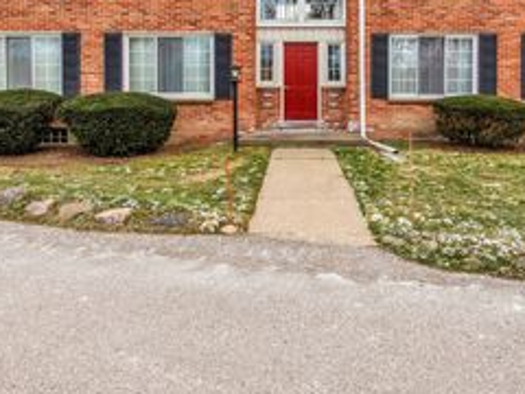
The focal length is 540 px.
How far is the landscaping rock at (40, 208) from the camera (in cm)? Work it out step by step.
Edges: (24, 210), (54, 205)
True size: about 36.2 cm
Size in the image = sqrt((54 - 24)^2 + (210 - 205)^2) = 30 px
Distance = focal length * true size / size in the image = 540 * 36.2 / 30 = 651.6 cm
